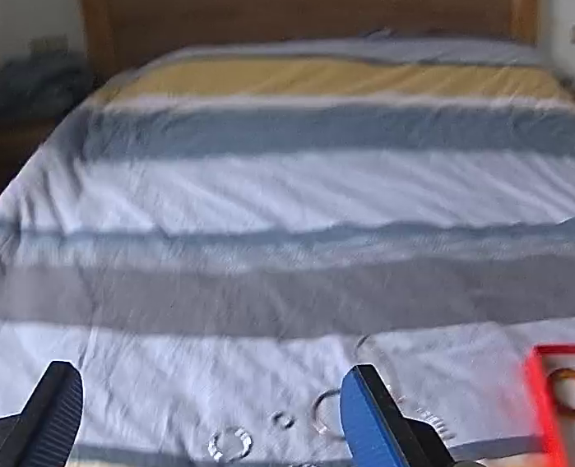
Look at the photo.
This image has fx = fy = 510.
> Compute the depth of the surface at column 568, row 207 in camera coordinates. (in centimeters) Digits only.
91.7
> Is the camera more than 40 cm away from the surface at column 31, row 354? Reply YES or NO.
YES.
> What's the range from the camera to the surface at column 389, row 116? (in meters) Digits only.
1.339
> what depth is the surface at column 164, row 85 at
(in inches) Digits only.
59.6
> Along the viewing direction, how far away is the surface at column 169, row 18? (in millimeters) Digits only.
1790
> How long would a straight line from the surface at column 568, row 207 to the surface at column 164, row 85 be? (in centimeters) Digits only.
119.7
